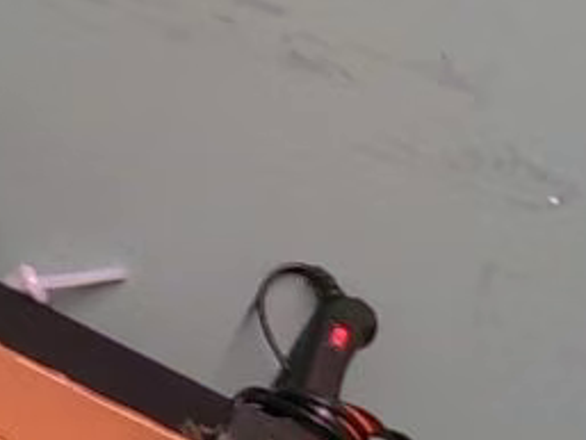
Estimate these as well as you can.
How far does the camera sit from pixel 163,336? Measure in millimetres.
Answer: 452
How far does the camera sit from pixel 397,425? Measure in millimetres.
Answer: 435
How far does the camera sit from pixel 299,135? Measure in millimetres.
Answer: 404
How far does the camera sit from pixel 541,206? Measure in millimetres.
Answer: 388
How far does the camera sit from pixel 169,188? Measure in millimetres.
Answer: 426
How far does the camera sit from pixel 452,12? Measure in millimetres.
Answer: 374
